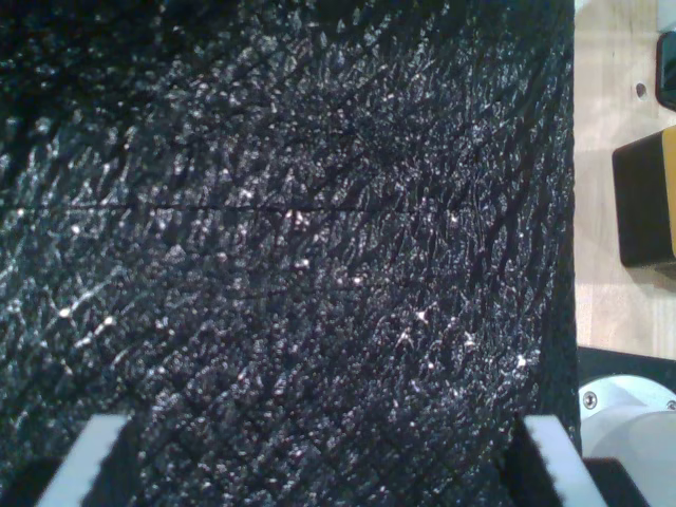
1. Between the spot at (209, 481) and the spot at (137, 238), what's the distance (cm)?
6.9cm
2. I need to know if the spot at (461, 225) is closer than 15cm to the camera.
nope
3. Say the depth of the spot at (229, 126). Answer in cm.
19.9cm
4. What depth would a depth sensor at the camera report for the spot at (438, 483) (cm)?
19.9cm
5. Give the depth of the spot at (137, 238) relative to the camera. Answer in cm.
18.1cm
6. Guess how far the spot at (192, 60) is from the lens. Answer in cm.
19.9cm
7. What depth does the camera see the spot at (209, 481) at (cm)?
17.6cm
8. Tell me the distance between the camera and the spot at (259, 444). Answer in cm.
18.2cm
